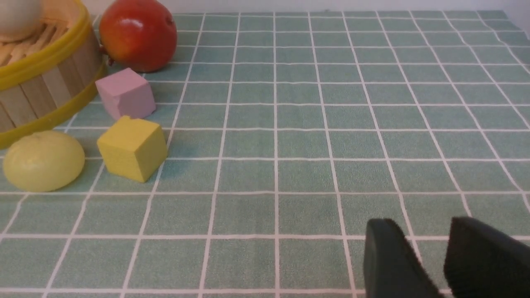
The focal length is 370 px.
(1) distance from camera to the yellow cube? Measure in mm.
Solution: 288
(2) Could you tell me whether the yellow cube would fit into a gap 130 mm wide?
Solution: Yes.
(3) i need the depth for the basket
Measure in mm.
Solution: 332
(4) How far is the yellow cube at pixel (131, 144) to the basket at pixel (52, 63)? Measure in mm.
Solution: 121
